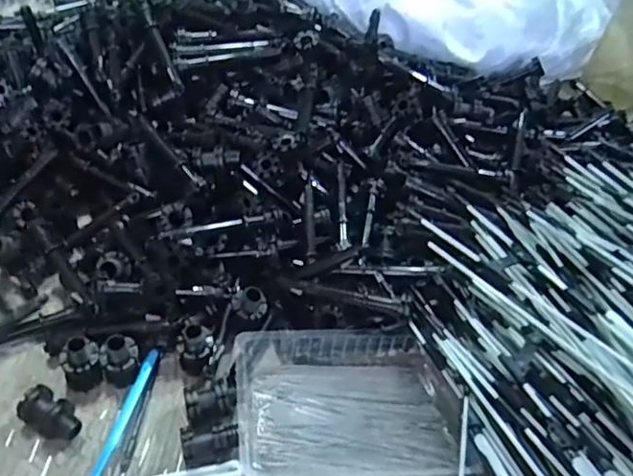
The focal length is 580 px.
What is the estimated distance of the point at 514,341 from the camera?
1.198 ft

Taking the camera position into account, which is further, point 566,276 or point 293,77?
point 293,77

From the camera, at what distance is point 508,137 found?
0.55 meters

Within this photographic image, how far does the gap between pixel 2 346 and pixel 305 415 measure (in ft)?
0.69

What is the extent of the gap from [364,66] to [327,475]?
35.0 centimetres

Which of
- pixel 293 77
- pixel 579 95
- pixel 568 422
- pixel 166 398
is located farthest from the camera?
pixel 579 95

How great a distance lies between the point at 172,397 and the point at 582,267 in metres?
0.27

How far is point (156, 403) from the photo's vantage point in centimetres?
36.8

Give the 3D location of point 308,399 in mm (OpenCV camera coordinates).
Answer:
(-7, 105, 383)

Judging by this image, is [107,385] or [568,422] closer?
[568,422]

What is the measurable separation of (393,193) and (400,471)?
0.719ft

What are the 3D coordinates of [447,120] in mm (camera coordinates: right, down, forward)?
(117, -107, 531)

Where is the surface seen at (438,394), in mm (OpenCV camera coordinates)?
(80, 104, 400)

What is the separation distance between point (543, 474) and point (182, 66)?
394 millimetres

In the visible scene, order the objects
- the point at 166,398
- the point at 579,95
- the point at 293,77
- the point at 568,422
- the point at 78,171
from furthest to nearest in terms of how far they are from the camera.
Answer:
the point at 579,95 → the point at 293,77 → the point at 78,171 → the point at 166,398 → the point at 568,422

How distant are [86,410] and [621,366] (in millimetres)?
309

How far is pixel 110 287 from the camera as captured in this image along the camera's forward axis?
351 mm

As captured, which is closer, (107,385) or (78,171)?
(107,385)

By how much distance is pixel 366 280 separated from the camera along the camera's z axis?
0.43 meters

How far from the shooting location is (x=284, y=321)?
422mm

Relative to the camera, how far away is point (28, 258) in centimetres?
41.7

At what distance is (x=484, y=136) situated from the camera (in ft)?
1.81

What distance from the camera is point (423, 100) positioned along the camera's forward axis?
0.55 meters
